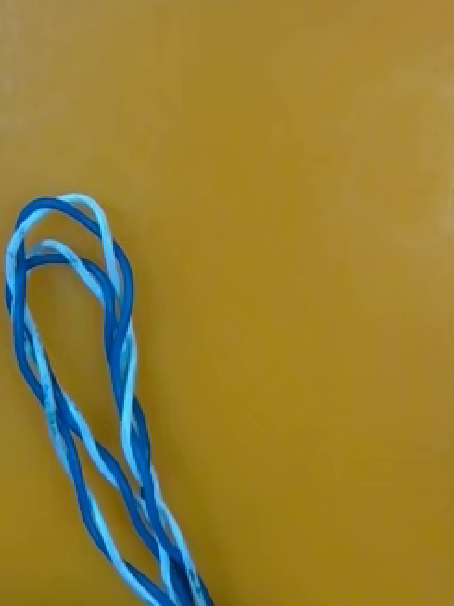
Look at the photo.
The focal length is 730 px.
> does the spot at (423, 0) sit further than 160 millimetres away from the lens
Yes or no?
No
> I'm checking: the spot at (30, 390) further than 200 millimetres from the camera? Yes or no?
No
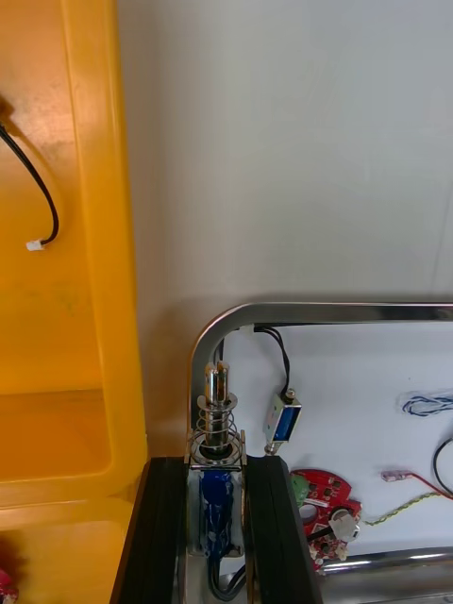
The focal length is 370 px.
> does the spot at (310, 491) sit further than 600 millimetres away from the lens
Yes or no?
No
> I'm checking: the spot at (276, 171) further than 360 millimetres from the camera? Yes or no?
No
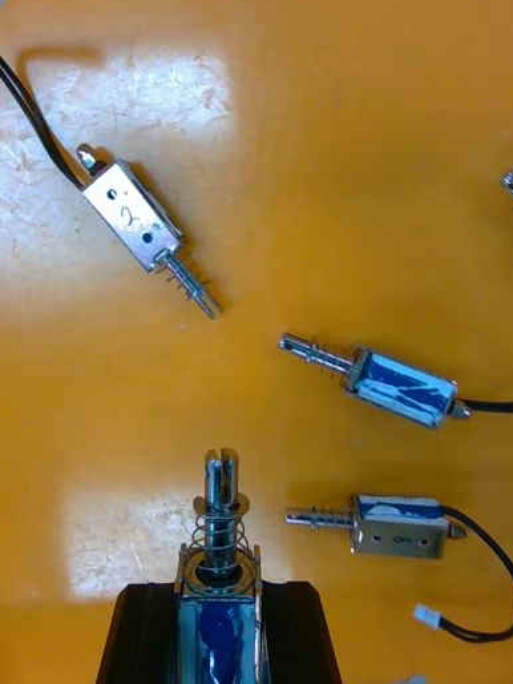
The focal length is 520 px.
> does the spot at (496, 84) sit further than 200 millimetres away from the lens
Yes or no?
No
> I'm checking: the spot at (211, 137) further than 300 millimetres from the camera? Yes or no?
No
